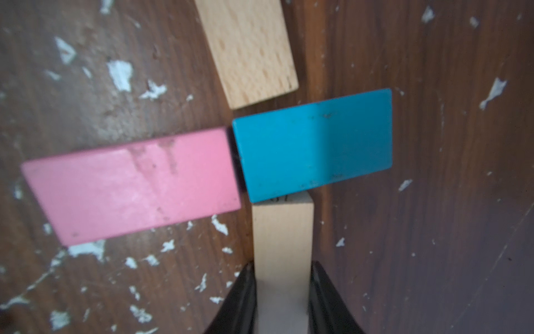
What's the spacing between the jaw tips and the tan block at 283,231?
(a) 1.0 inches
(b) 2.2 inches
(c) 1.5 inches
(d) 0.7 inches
c
